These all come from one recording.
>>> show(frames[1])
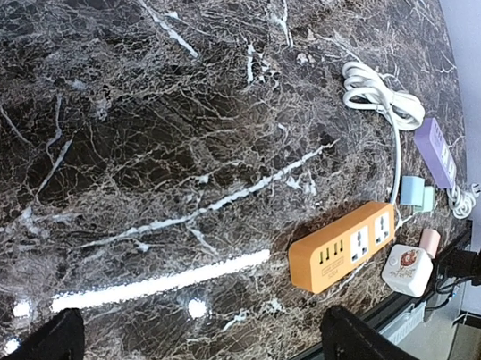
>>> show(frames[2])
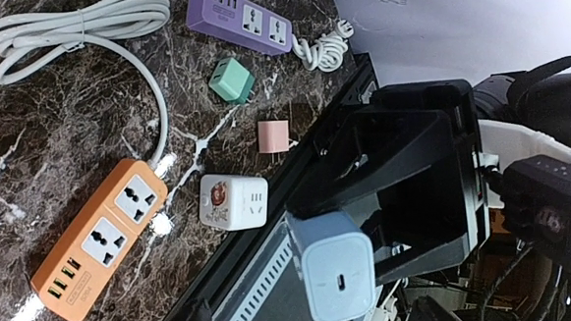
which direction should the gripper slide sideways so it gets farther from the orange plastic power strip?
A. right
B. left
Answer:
A. right
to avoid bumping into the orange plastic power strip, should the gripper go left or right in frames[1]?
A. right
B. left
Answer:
B. left
